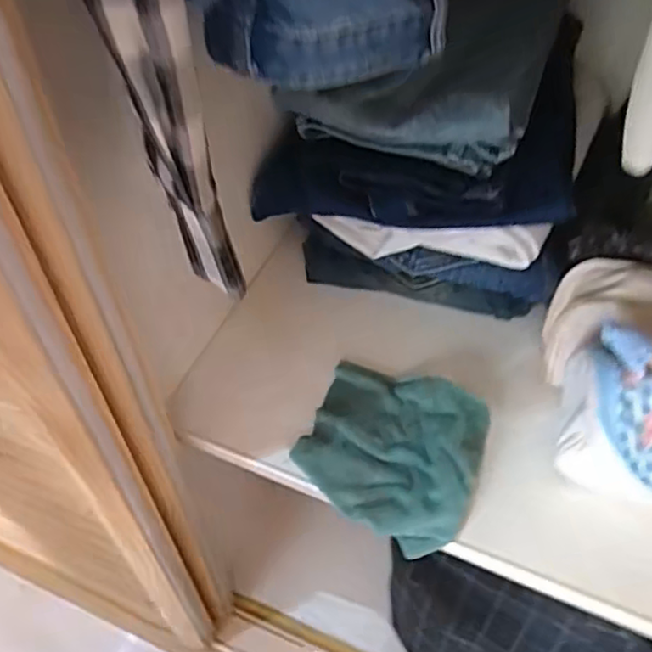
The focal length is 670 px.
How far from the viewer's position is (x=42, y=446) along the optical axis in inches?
20.54

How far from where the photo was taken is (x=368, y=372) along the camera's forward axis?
2.049 feet

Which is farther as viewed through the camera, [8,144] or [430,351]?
[430,351]

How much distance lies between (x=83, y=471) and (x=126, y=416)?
0.153 feet

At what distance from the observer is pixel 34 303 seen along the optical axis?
0.366 metres

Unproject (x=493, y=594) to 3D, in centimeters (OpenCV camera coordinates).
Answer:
(16.4, 26.3, 65.4)

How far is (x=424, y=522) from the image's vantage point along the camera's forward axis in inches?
20.05

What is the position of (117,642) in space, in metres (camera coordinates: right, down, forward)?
(-0.335, 0.509, 1.076)

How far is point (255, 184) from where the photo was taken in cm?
61.8

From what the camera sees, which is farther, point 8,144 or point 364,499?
point 364,499

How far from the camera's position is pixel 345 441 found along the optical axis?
57.4 centimetres

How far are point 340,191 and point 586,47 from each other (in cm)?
32.3

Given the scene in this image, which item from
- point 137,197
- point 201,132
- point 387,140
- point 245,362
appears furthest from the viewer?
point 245,362

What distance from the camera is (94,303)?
1.329 feet

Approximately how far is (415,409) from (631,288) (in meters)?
0.205

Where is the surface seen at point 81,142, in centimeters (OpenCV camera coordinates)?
(-17.0, -12.8, 46.7)

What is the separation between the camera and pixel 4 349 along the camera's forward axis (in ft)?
1.237

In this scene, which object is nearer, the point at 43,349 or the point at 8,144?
the point at 8,144

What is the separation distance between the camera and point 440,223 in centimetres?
58.3

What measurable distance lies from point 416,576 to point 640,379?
1.168ft

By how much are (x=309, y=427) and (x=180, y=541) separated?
0.583 ft

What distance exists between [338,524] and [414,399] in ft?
1.267

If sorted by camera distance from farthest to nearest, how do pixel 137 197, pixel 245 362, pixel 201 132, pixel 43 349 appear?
1. pixel 245 362
2. pixel 137 197
3. pixel 43 349
4. pixel 201 132
